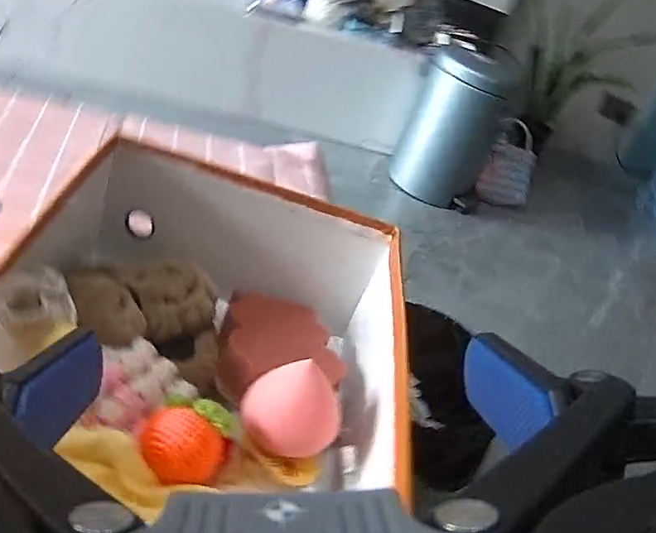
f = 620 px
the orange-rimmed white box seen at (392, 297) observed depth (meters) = 0.4
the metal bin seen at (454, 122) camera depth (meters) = 1.5
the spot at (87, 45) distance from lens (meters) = 1.5
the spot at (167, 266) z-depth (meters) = 0.4
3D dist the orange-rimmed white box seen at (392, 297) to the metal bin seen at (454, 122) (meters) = 1.3
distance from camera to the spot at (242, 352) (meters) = 0.4
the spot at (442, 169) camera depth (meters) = 1.6
